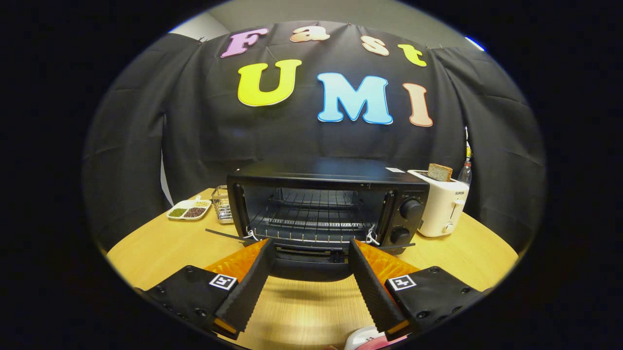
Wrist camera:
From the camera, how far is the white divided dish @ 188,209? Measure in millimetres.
410 millimetres.
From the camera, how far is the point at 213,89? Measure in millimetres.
558 millimetres.
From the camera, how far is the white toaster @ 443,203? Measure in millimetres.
278 millimetres.
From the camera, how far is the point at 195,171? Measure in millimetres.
655 millimetres.
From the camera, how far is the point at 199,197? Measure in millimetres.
500 millimetres.
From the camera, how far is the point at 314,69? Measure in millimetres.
572 millimetres.
